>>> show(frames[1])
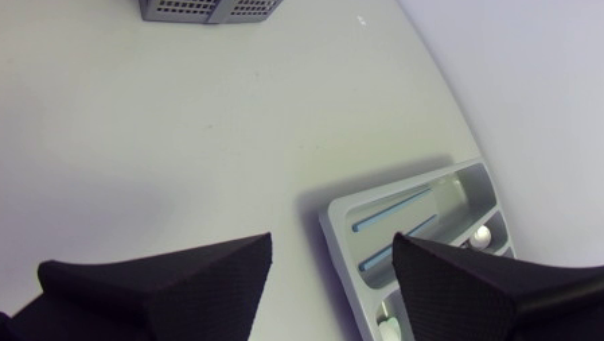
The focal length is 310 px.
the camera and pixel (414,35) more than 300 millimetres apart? Yep.
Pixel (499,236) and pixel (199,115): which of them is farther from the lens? Pixel (499,236).
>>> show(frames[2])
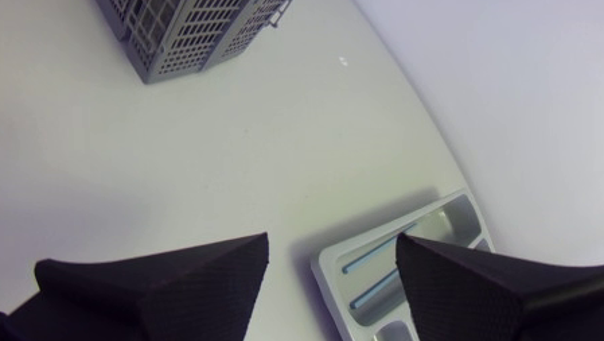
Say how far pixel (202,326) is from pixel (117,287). About 28 millimetres.
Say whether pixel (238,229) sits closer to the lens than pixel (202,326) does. Nope.
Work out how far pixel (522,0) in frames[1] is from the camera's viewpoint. About 472 millimetres.
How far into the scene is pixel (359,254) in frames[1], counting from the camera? About 279 millimetres.
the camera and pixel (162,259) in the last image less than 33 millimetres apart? Nope.
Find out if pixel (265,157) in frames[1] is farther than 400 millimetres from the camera Nope.
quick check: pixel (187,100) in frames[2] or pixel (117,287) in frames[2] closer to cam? Pixel (117,287) in frames[2].
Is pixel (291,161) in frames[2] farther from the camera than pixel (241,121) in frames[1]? Yep.
